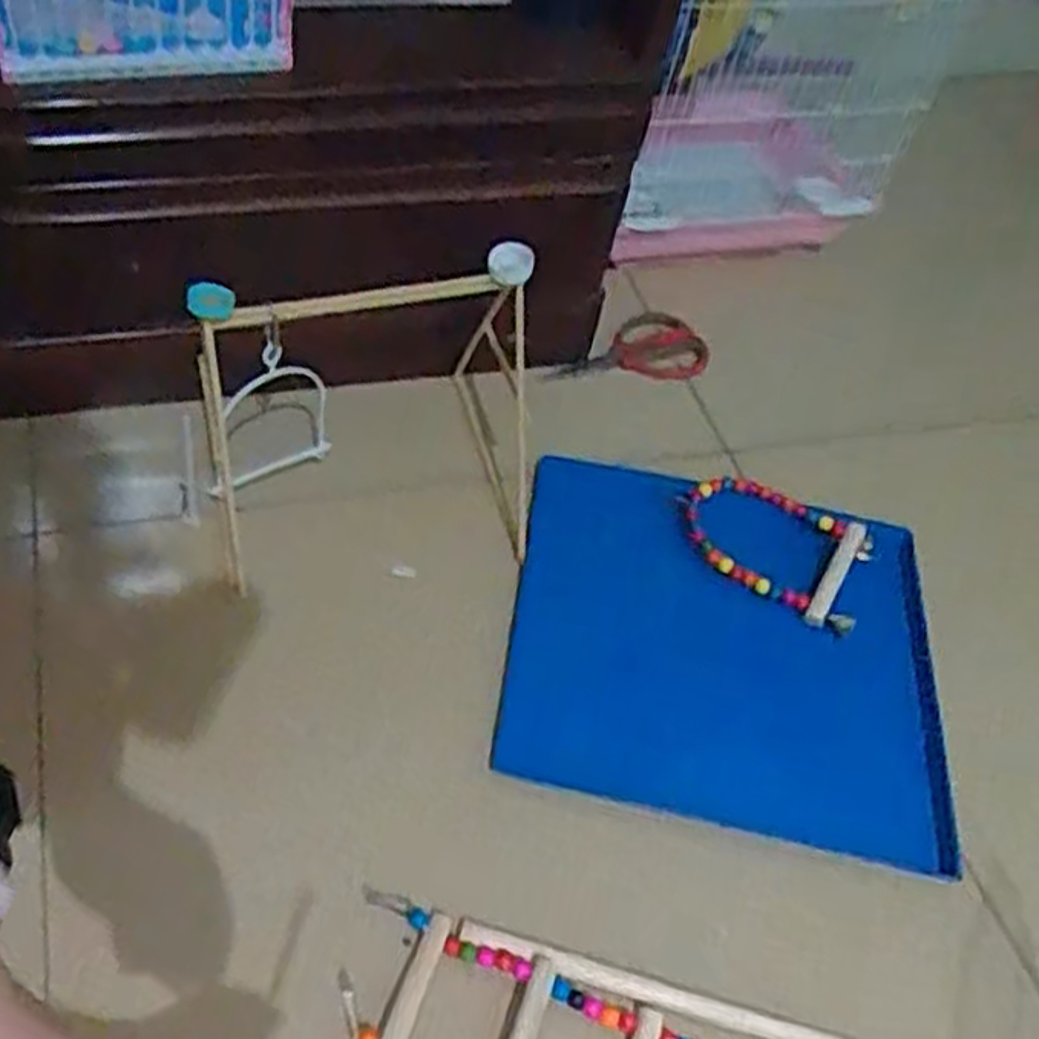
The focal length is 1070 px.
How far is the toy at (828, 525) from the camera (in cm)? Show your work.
Edges: (684, 493), (867, 561)
Actual size ~ 15.7 cm
Size in pixels = sqrt((867 - 684)**2 + (561 - 493)**2) = 195 px
Distance = focal length * actual size / size in pixels = 1070 * 15.7 / 195 = 86.1 cm
